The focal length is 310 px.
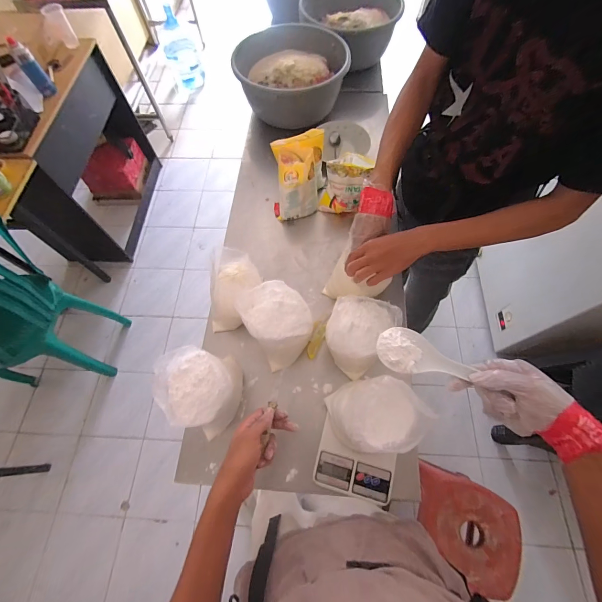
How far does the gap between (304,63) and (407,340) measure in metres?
1.00

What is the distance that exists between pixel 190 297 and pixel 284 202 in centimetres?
111.3

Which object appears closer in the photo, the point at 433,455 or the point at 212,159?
the point at 433,455

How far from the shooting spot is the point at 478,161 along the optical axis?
0.57m

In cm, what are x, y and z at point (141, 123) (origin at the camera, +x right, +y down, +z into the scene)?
(-120.6, -133.9, 231.4)

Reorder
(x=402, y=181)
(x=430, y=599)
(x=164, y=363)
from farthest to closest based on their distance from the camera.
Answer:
(x=402, y=181) → (x=164, y=363) → (x=430, y=599)

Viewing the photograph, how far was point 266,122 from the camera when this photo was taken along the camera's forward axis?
3.369ft

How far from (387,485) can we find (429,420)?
37.01 inches

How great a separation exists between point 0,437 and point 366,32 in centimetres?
234.4

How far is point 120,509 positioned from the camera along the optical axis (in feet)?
4.25

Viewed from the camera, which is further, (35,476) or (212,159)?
(212,159)

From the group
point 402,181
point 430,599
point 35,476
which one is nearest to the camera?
point 430,599

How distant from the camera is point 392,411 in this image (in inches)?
21.66

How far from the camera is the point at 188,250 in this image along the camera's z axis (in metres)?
1.86

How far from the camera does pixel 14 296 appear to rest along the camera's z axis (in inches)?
41.57

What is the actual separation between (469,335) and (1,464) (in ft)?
7.50

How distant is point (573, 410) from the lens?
0.34 m

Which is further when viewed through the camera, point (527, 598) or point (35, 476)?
point (35, 476)

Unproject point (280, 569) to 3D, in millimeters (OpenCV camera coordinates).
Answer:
(-30, 385, 439)

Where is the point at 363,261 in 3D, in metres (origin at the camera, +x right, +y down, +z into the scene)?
(0.121, -0.077, 0.589)

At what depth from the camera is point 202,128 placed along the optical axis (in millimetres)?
2441

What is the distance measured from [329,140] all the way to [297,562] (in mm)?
1078

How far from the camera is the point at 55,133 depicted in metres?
1.30
